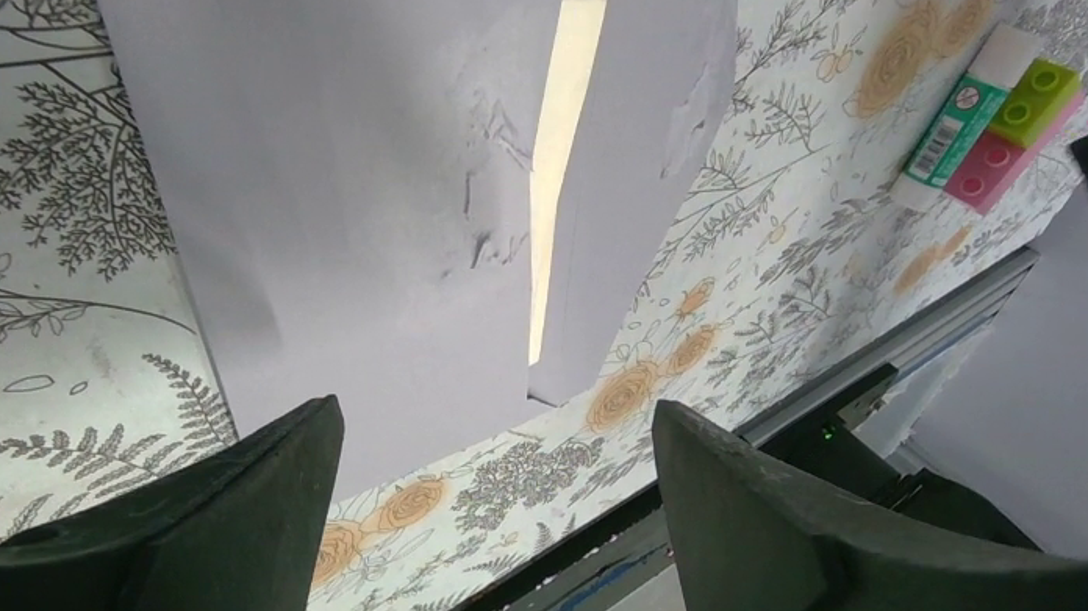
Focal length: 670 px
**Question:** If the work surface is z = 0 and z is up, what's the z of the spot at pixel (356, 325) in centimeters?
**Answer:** 0.0

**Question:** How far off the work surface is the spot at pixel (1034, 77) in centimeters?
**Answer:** 1.9

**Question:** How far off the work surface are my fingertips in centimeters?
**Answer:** 5.1

